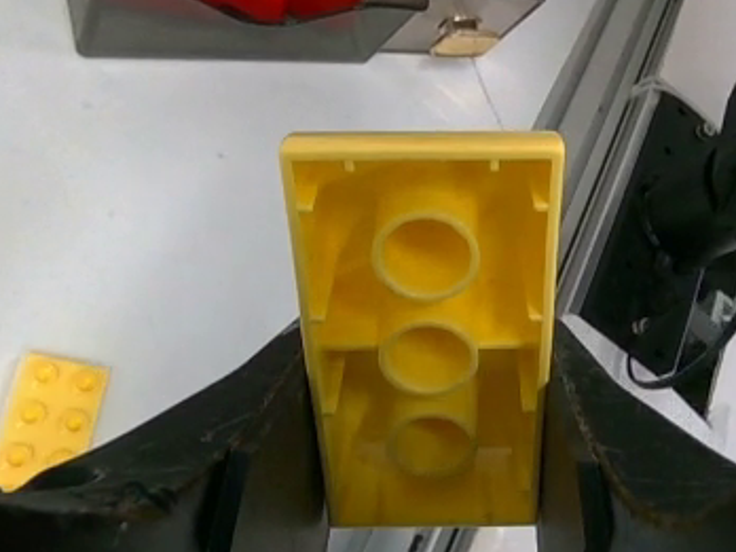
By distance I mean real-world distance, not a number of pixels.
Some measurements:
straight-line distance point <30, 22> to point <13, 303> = 13.1 cm
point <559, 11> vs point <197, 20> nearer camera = point <197, 20>
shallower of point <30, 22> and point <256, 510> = point <256, 510>
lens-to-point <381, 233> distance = 10.9 cm
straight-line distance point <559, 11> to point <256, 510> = 52.3 cm
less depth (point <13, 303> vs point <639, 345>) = point <13, 303>
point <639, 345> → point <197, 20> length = 30.4 cm
